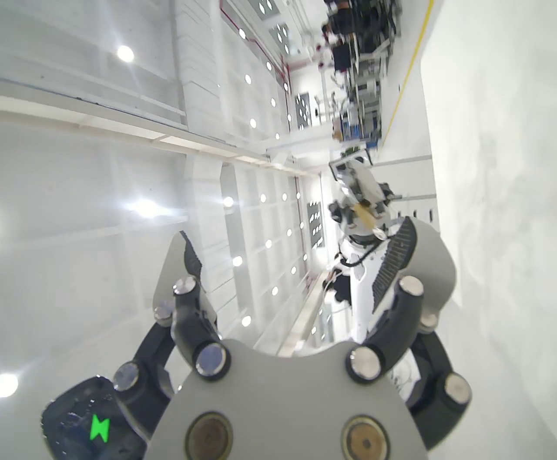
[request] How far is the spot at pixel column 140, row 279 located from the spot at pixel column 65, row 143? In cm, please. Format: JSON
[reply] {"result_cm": 200.9}
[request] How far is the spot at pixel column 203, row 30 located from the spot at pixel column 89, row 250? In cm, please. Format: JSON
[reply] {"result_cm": 431.7}
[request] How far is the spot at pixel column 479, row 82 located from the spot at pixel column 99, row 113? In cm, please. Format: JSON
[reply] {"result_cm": 345.1}
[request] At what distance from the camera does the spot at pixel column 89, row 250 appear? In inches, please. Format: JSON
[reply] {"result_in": 99.0}
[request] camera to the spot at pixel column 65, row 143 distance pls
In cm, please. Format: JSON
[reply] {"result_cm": 233.4}
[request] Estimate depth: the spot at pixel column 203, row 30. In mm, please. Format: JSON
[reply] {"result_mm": 3757}
